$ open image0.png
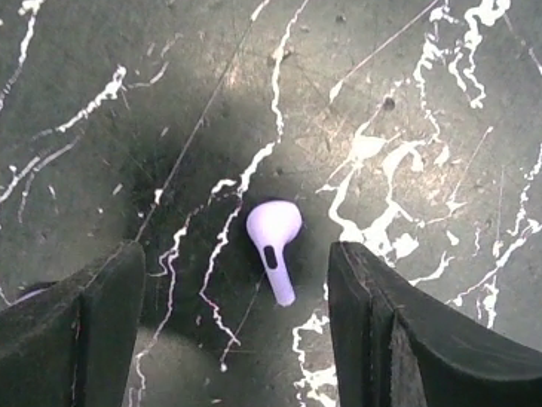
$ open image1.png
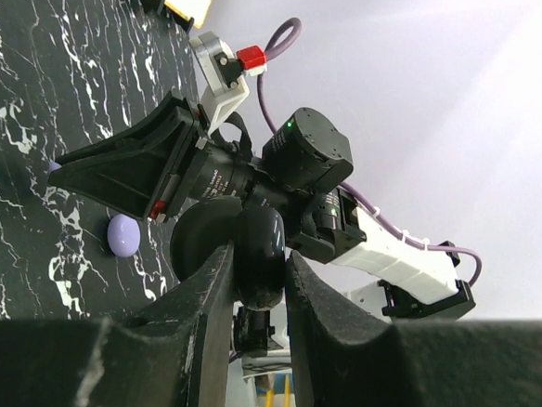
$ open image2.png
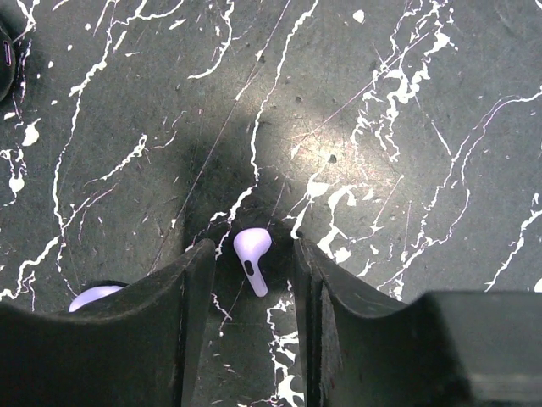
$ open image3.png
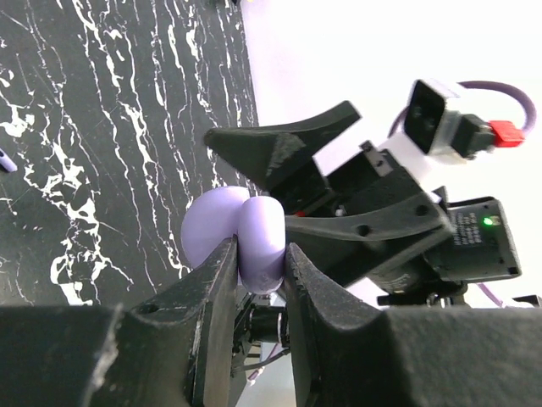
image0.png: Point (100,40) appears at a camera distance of 17.4 cm.
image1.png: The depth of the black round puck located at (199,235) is 15.8 cm.
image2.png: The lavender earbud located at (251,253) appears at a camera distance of 14.1 cm.
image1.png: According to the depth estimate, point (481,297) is 85.3 cm from the camera.
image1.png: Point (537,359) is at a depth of 3.3 cm.
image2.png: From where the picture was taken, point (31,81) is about 13.6 cm away.
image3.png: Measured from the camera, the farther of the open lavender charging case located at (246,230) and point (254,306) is point (254,306).
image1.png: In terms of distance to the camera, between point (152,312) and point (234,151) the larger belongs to point (234,151).
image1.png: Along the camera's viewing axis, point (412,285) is 46.0 cm out.
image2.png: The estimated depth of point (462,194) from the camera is 15.5 cm.
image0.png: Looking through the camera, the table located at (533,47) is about 18.1 cm away.
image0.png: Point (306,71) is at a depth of 17.8 cm.
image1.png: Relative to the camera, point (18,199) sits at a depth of 28.4 cm.
